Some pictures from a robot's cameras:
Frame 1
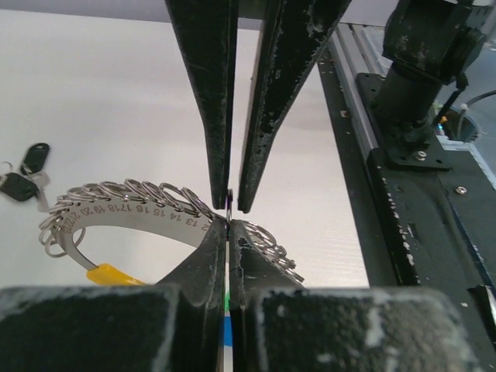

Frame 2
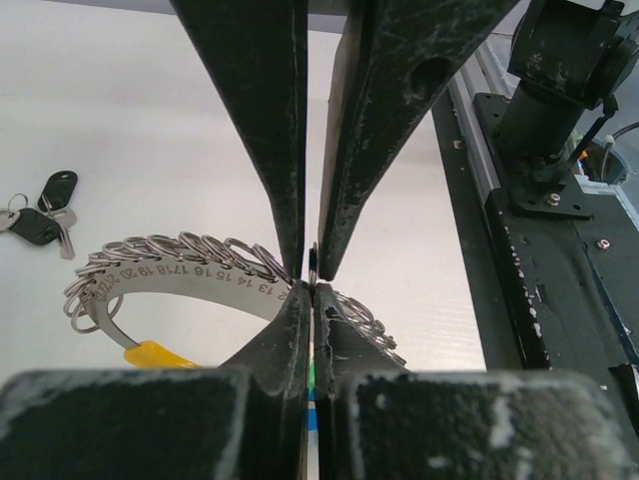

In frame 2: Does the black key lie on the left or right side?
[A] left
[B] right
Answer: A
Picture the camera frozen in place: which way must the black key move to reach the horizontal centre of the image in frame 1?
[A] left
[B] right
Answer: B
